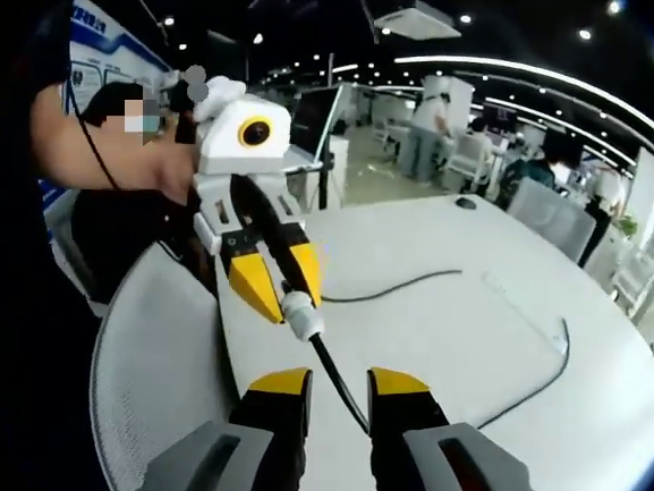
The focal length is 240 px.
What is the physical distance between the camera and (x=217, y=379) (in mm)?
286

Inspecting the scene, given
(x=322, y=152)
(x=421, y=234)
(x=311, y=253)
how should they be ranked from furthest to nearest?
(x=322, y=152)
(x=421, y=234)
(x=311, y=253)

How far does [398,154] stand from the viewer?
4.012m

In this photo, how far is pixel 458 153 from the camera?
8.111ft

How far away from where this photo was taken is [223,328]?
1.188 ft

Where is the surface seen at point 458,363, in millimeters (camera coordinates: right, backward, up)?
(218, -319, -194)

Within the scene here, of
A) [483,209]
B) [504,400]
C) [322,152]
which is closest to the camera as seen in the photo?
[504,400]

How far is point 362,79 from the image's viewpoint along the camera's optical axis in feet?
15.303

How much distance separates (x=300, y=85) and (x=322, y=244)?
494.7cm

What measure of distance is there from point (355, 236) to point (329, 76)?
50.7 cm

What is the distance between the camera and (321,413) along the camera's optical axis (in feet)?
0.845

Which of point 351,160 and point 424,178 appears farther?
point 351,160

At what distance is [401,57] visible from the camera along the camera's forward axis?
365.6 centimetres

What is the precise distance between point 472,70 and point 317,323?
5.599 meters

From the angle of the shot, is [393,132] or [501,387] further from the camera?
[393,132]

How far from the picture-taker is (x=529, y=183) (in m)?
0.800

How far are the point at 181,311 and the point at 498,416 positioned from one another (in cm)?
52.3

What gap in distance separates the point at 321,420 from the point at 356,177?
3455mm

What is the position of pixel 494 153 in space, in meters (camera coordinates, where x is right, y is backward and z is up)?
(2.295, -2.533, 1.290)

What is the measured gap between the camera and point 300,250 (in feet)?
0.602

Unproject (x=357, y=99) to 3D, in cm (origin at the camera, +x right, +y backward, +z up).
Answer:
(71.0, -491.1, 348.3)

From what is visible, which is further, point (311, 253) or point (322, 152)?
point (322, 152)

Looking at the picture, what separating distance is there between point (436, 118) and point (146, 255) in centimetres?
352.9
